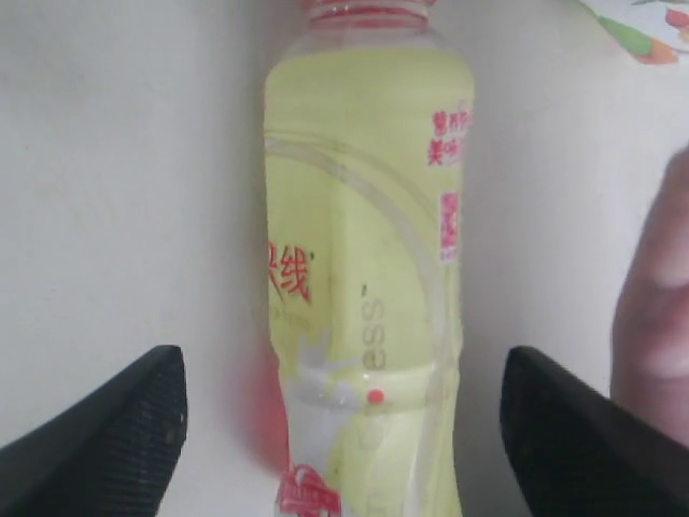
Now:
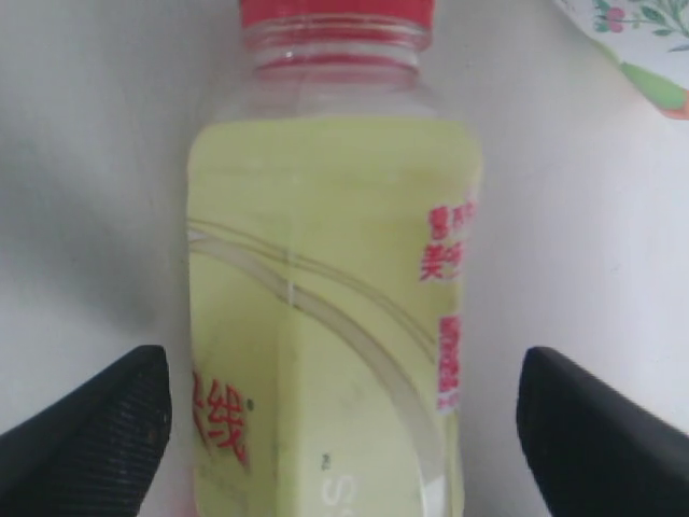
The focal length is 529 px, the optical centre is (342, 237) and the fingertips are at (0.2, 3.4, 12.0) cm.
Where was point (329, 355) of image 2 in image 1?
[365, 215]
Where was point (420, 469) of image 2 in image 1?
[428, 300]
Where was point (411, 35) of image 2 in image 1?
out of view
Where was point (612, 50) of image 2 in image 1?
[590, 6]
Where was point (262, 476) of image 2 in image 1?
[321, 305]
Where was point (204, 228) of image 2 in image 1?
[276, 136]
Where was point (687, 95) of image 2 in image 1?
[651, 42]
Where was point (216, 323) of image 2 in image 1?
[286, 204]
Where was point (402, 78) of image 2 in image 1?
[414, 24]
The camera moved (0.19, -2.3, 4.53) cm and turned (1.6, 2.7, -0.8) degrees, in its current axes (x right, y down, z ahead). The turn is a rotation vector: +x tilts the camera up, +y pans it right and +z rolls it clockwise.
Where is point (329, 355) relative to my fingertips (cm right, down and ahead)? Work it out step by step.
Same point in image 1: (365, 215)
Lens distortion: small
Corrected for the turn = (365, 215) rotated by (-1.6, -2.7, 0.8) degrees = (340, 230)
Disparity in y = 230 − 355 = -125 px
Pixels from centre = 230 − 237 = -7 px
Depth = (focal length × move down − pixels from centre × move ahead) / disparity = (529 × (-2.3) − (-7) × 4.53) / (-125) = (-1216.7 − (-31.71)) / (-125) = -1184.99 / (-125) = 9.5 cm
Right of the camera = (x − centre x) × depth / focal length = (329 − 342) × 9.5 / 529 = -0.2 cm
Down from the camera = (y − centre y) × depth / focal length = (355 − 237) × 9.5 / 529 = 2.1 cm
From the fingertips = (right, down, depth) − fingertips = (-0.2, 2.1, 9.5) − (0.2, 3.4, 12.0) = (-0.4, -1.3, -2.5) cm
Between the fingers? no
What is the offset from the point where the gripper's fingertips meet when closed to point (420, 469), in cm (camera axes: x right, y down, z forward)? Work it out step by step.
Same point in image 1: (428, 300)
Lens distortion: small
Corrected for the turn = (428, 300) rotated by (-1.6, -2.7, 0.8) degrees = (402, 316)
Disparity in y = 316 − 469 = -153 px
Pixels from centre = 316 − 237 = 79 px
Depth = (focal length × move down − pixels from centre × move ahead) / disparity = (529 × (-2.3) − 79 × 4.53) / (-153) = (-1216.7 − 357.87) / (-153) = -1574.57 / (-153) = 10.3 cm
Right of the camera = (x − centre x) × depth / focal length = (420 − 342) × 10.3 / 529 = 1.5 cm
Down from the camera = (y − centre y) × depth / focal length = (469 − 237) × 10.3 / 529 = 4.5 cm
From the fingertips = (right, down, depth) − fingertips = (1.5, 4.5, 10.3) − (0.2, 3.4, 12.0) = (1.3, 1.1, -1.7) cm
Between the fingers? yes
